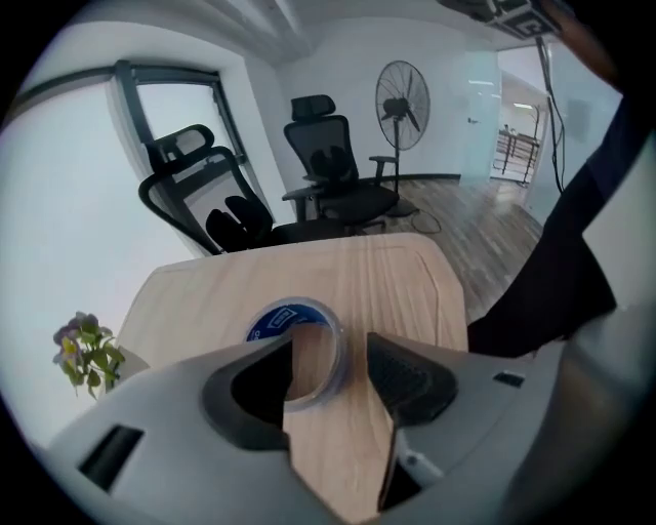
Q: How far is the roll at x=326, y=353 from me, looking through this camera? Measure in millimeters.
A: 139
Q: Which of the two, the blue label at x=269, y=326 or the spot at x=269, y=291, is further from the camera?
A: spot at x=269, y=291
Q: Estimate the distance from the camera to the spot at x=247, y=191. Measure in millimeters.
A: 715
Q: Camera-to-spot at x=285, y=164 range? Measure in millimeters.
A: 1406
